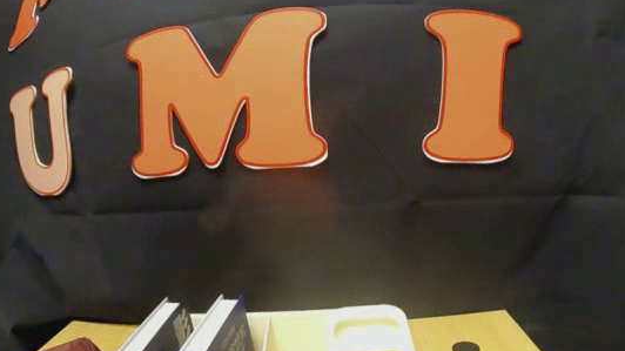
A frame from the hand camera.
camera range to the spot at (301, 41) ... 57 centimetres.
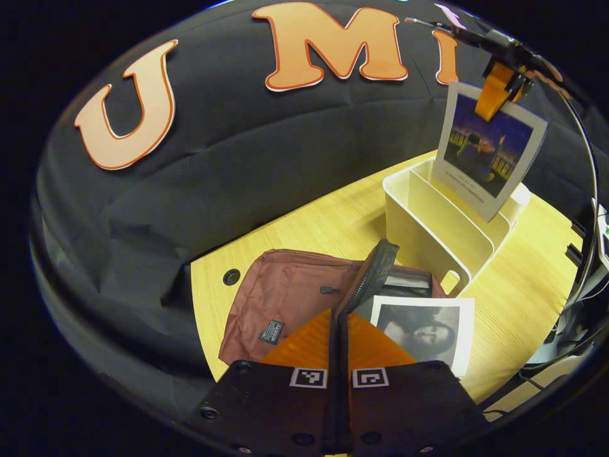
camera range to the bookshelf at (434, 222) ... 36 centimetres.
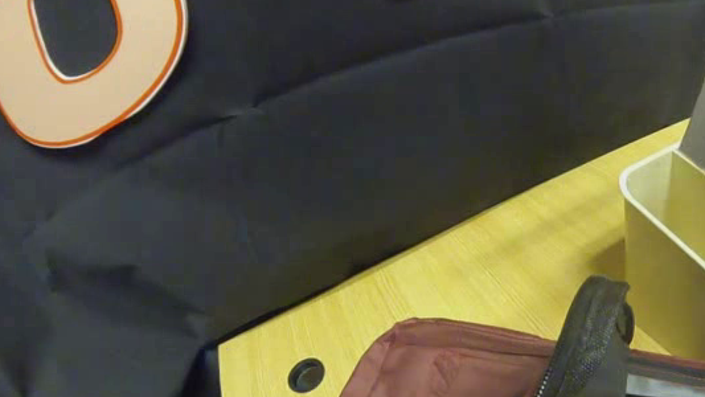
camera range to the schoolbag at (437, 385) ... 33 centimetres.
